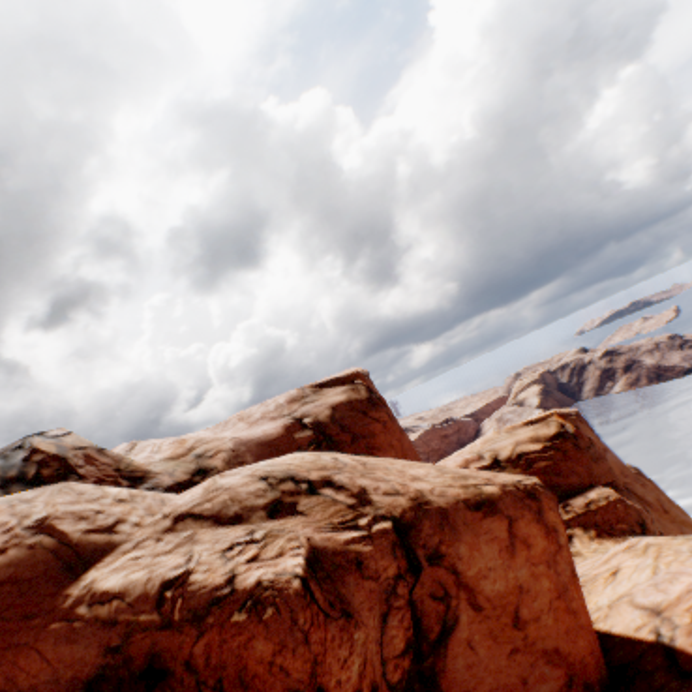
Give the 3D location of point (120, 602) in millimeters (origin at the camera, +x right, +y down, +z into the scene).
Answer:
(-5525, 6337, 13471)

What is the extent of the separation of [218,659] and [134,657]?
2.04 meters

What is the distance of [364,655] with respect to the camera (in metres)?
13.6

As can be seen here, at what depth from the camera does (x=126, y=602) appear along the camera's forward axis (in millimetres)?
13460

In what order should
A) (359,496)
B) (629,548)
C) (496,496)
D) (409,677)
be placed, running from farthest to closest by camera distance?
(629,548), (496,496), (359,496), (409,677)

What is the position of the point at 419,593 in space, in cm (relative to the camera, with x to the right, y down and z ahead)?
(213, 738, 1685)

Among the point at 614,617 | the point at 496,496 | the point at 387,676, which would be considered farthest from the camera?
the point at 614,617

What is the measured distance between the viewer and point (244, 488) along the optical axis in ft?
59.1

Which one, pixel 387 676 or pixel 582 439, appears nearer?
pixel 387 676

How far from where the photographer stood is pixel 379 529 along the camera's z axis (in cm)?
1676

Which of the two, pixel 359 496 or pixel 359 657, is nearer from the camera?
pixel 359 657

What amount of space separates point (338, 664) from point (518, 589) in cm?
807

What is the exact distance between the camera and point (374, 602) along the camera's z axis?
14.7 m

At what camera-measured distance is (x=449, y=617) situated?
17016 millimetres

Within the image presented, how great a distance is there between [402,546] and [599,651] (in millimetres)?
9333

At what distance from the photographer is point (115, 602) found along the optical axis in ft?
44.2

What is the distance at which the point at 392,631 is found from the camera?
49.0 feet

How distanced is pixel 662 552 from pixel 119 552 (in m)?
21.2

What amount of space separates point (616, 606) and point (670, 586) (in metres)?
2.16

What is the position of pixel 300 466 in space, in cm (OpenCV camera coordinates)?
(-157, 423, 1994)

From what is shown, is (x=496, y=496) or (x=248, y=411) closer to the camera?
(x=496, y=496)

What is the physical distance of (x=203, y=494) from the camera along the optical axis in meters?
18.3

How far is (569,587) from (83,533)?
15.9 m
